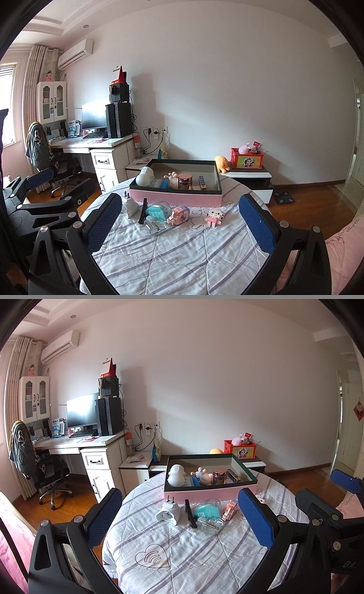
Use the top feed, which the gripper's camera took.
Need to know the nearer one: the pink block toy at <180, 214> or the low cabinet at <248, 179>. pink block toy
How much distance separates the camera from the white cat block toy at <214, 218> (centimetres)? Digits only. 30.9
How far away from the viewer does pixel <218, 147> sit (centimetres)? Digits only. 149.4
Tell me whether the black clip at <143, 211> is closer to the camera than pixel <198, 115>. Yes
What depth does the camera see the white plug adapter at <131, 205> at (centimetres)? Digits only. 34.1
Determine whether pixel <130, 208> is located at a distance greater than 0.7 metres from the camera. No
